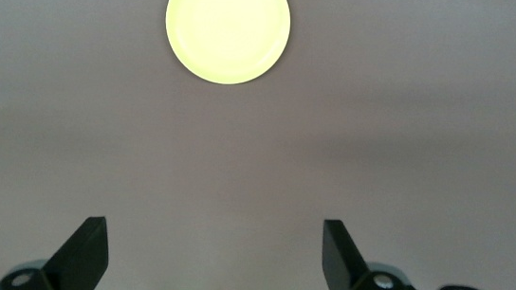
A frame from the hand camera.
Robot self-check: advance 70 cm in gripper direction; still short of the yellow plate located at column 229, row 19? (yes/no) No.
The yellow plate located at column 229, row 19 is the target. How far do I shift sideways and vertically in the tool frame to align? Left by 0.7 cm and up by 12.8 cm.
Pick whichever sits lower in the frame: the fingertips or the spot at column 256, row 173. The fingertips.
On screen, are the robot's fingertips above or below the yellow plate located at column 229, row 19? Below.
